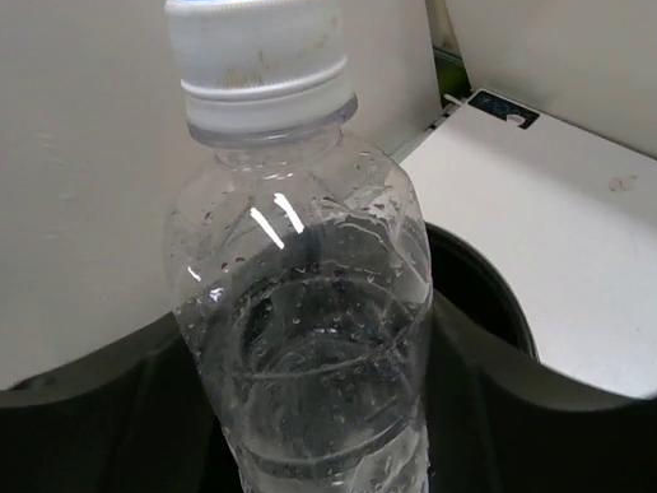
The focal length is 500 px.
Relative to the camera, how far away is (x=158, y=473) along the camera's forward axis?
0.095 m

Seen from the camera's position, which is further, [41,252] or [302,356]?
[41,252]

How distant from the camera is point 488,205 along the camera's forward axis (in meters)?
0.633

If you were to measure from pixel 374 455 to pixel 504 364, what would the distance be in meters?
0.054

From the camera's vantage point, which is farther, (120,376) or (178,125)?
(178,125)

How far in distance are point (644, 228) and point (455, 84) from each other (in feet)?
1.216

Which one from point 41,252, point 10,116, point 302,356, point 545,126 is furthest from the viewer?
point 545,126

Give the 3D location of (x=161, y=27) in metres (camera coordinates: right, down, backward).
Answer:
(-0.166, -0.217, -0.494)

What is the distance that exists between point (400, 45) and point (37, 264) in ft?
1.758

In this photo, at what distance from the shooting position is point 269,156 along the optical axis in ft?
0.346

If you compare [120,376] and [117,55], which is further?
[117,55]

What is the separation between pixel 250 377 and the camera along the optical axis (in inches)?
4.49

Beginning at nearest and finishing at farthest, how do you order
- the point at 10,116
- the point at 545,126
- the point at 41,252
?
the point at 10,116, the point at 41,252, the point at 545,126

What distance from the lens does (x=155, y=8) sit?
48.1 cm

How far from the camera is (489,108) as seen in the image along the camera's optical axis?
2.371ft

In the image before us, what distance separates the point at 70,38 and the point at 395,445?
47.8cm

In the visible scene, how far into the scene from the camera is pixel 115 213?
23.06 inches

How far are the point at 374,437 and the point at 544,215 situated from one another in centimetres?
54.2

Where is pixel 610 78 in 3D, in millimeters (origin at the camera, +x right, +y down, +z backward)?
(316, -188, -542)

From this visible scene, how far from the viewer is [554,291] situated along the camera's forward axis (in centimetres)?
54.1

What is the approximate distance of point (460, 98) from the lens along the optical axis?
78.8 centimetres

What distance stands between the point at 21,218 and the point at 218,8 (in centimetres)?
52.9

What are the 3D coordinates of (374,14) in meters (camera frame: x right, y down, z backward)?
(0.060, -0.298, -0.632)
